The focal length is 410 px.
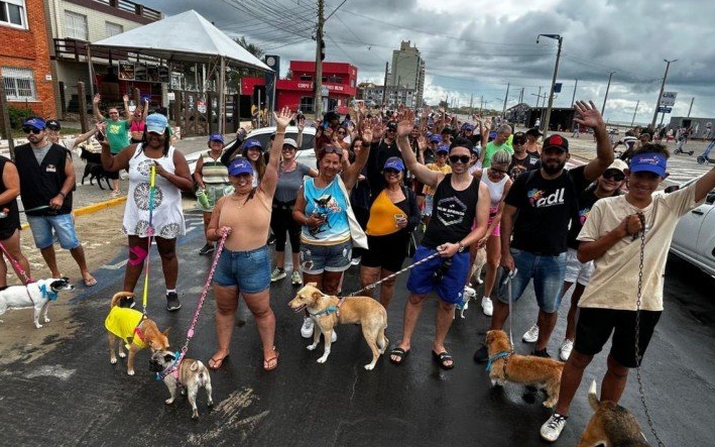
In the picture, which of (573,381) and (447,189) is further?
(447,189)

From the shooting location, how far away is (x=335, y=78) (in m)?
61.1

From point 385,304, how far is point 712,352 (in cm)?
364

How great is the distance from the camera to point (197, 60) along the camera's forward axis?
18.3m

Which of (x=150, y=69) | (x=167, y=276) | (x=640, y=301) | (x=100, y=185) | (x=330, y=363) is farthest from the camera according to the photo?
(x=150, y=69)

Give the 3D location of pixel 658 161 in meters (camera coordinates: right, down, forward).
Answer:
(1.82, -0.37, 2.44)

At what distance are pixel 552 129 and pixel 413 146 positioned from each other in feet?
166

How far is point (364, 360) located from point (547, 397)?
1.64 m

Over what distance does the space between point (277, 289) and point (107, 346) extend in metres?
2.01

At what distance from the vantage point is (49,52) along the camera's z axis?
2102 centimetres

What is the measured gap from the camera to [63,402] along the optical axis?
312cm

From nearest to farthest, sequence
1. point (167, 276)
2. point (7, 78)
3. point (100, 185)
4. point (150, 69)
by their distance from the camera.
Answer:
point (167, 276), point (100, 185), point (7, 78), point (150, 69)

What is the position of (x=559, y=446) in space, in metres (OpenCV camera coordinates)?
(1.48, 1.64, 2.93)

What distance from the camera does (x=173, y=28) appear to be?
46.2ft

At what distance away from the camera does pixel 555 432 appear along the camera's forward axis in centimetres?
297

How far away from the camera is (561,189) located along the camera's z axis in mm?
3382

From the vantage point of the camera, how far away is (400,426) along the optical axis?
3.05 m

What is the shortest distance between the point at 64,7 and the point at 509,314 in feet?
93.9

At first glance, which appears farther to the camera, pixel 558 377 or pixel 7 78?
pixel 7 78

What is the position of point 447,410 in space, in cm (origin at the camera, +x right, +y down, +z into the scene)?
(73, 151, 325)

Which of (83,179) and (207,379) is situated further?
(83,179)

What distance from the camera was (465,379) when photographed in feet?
12.0

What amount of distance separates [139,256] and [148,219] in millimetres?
451
